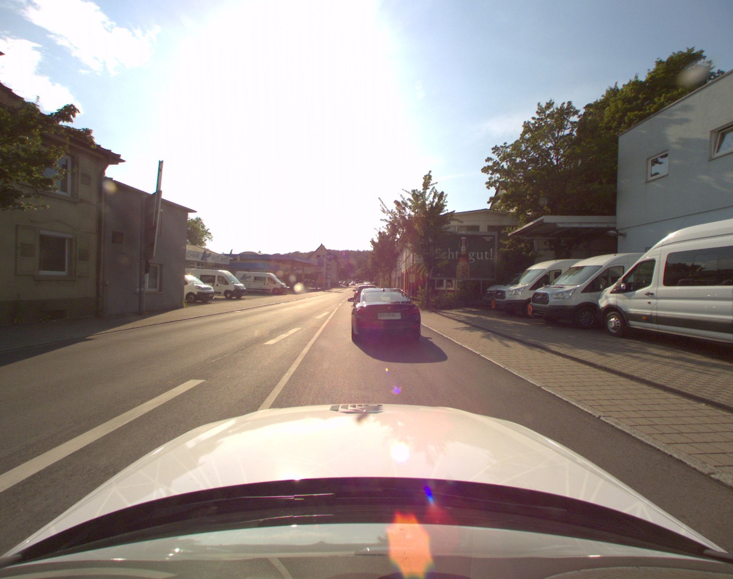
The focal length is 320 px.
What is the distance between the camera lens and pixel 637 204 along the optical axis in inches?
575

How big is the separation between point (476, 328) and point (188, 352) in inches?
326

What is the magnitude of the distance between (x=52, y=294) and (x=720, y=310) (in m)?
18.3

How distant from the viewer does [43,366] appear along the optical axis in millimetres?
5699

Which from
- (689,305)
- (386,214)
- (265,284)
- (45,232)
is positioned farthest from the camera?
(265,284)

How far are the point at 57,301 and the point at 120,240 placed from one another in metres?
3.62

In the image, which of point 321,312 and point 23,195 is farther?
point 321,312

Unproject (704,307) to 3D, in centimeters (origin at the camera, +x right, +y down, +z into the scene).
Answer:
(669, 34, 672)

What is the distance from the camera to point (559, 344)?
7890 millimetres

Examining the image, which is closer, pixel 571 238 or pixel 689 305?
pixel 689 305

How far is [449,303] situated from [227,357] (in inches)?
543

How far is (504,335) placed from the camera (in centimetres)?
926

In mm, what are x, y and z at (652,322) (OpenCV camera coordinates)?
(6690, 761, 7907)

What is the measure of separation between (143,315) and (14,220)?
214 inches

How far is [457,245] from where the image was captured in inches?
757

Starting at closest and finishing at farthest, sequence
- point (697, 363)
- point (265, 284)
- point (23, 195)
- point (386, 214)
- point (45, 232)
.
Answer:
point (697, 363), point (23, 195), point (45, 232), point (386, 214), point (265, 284)

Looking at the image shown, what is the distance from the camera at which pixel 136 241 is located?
14.3 meters

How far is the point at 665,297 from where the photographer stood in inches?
298

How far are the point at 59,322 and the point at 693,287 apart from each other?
17.8 m

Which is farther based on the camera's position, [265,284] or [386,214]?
[265,284]

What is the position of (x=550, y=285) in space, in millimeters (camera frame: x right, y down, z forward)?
(6362, -152, 11490)

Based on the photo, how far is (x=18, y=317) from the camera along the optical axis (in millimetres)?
9767

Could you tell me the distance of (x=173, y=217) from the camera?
1667cm
